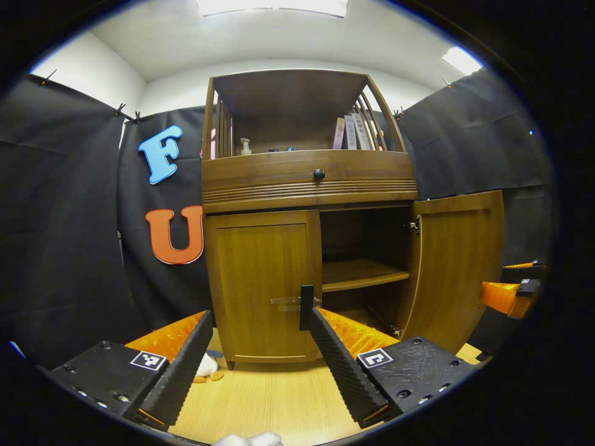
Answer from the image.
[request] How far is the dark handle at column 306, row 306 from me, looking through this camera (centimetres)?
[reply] 42.3 cm
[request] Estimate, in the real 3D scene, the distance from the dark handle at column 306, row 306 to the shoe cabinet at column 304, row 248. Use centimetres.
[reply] 15.7 cm
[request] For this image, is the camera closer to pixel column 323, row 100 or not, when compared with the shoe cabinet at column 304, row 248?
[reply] no
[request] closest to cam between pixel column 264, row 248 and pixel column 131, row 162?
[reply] pixel column 264, row 248
